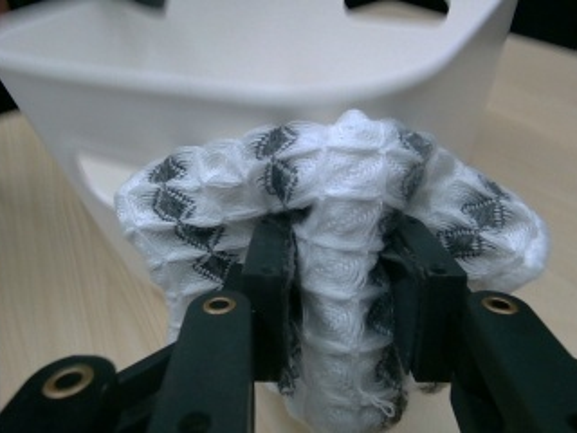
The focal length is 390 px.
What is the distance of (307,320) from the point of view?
0.084 metres

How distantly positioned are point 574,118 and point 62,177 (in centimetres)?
45.0

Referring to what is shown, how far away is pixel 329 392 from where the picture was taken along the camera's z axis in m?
0.084

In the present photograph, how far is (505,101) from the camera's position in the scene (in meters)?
0.368

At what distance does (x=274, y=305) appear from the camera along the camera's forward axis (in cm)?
7.3

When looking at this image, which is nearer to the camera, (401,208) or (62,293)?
(401,208)

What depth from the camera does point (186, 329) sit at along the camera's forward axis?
0.209 feet

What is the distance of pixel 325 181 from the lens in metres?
0.084

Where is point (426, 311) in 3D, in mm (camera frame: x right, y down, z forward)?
(26, 18, 72)

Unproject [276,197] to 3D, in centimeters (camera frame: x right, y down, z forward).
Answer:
(-0.3, -0.4, 8.9)

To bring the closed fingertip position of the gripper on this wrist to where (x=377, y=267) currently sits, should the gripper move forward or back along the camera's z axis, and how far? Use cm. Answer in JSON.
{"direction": "back", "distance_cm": 2.6}

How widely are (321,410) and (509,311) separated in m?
0.045

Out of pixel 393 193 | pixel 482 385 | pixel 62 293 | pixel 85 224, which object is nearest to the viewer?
pixel 482 385

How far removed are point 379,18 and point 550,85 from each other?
0.894ft

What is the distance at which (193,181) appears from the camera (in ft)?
0.310

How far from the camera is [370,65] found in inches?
13.03

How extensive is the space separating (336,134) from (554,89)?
15.93 inches

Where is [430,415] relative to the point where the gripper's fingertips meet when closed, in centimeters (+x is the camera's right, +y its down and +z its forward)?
(5.1, 8.3, 6.2)

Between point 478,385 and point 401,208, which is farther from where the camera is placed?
point 401,208

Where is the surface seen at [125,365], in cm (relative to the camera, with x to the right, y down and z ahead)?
(-8.5, 7.7, 20.5)

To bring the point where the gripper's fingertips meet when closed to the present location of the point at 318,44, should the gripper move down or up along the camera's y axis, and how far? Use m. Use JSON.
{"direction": "up", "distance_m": 0.154}

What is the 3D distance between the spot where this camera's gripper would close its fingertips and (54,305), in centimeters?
20.3

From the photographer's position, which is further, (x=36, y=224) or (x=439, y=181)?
(x=36, y=224)

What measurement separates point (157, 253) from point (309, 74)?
0.287 meters

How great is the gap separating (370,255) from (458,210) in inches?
1.21

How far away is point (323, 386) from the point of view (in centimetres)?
8.4

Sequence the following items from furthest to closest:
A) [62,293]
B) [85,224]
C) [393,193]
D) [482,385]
1. [85,224]
2. [62,293]
3. [393,193]
4. [482,385]
